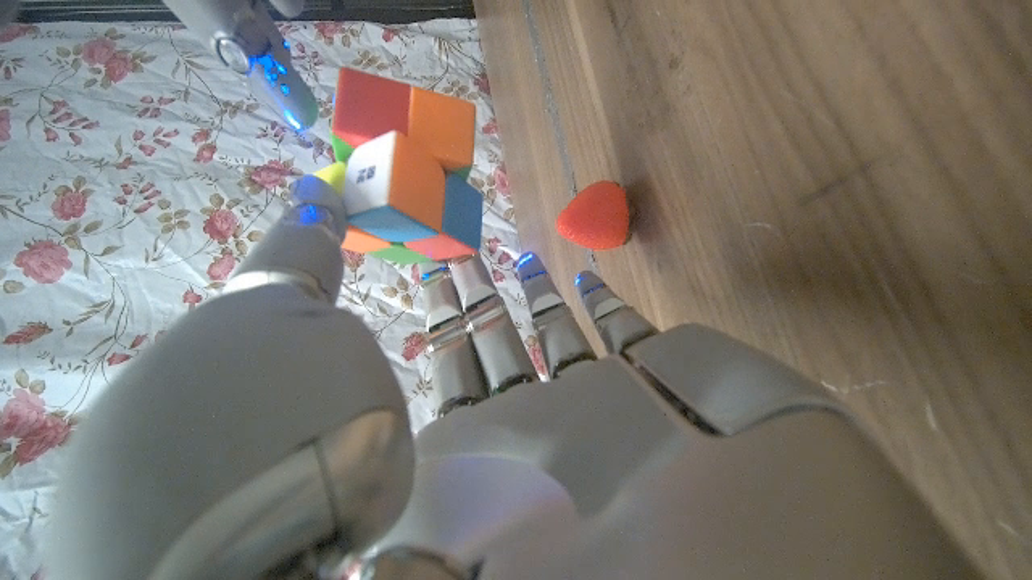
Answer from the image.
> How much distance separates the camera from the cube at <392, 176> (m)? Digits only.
0.112
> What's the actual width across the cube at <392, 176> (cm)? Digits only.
3.2
